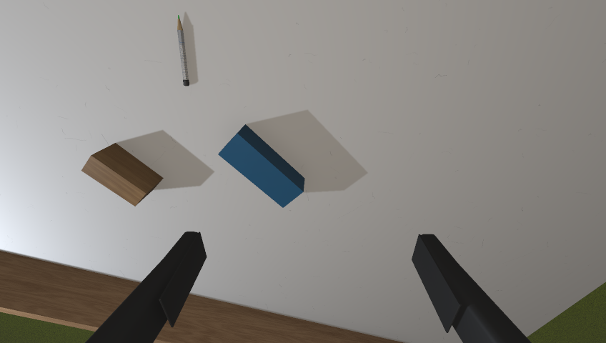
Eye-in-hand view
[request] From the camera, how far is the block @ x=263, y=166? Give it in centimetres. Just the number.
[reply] 37.9
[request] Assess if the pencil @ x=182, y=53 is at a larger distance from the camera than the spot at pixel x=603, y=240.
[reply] No.
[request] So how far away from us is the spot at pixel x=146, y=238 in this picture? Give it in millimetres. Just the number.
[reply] 534
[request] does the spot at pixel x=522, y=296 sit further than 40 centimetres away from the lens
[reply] Yes.
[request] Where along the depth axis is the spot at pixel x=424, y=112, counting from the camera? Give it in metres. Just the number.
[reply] 0.368
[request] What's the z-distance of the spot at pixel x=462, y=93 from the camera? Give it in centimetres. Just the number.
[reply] 35.2
